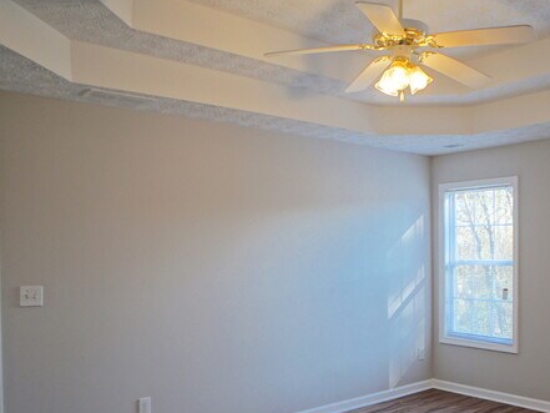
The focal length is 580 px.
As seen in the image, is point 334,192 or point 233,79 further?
point 334,192

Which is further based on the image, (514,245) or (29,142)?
(514,245)

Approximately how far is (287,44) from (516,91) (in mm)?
1880

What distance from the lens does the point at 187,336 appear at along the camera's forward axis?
14.0 feet

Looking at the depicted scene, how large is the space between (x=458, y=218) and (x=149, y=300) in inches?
125

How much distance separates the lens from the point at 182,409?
4210mm

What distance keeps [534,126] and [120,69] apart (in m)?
3.05

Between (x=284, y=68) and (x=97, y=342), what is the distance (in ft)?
7.05

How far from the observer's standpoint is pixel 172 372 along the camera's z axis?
13.8 ft

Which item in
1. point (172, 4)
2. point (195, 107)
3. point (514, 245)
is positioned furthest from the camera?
point (514, 245)

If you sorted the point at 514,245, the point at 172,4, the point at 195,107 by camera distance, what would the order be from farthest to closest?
the point at 514,245 > the point at 195,107 > the point at 172,4

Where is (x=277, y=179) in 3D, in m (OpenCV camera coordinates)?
(0.04, -0.21, 4.78)

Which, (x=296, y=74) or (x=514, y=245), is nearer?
(x=296, y=74)

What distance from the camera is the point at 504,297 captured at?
5.18 meters

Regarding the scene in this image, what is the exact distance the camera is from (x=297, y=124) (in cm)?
458

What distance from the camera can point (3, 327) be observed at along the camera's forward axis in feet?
12.0

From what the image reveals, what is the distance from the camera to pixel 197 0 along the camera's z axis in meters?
3.40

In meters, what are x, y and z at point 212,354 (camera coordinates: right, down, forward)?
(-0.45, 1.11, 4.37)

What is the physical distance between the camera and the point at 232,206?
454 cm

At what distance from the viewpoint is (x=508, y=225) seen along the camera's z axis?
520cm

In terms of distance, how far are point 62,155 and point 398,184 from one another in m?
3.00

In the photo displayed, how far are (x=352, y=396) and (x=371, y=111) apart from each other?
2.51 metres

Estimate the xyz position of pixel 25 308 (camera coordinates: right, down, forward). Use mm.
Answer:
(-1466, 627, 3733)
